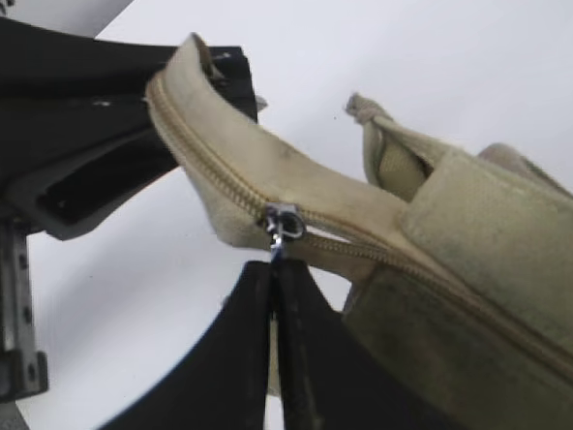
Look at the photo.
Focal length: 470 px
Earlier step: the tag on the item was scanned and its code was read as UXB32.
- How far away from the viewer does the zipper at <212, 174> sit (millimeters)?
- Approx. 120 millimeters
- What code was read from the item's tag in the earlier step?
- UXB32
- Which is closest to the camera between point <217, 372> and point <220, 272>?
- Point <217, 372>
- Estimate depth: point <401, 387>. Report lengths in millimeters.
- Approx. 69 millimeters
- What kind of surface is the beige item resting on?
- It is on a plain, pale, whitish surface.
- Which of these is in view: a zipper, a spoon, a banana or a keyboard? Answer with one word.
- Zipper
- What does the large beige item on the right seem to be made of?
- Fabric, possibly canvas
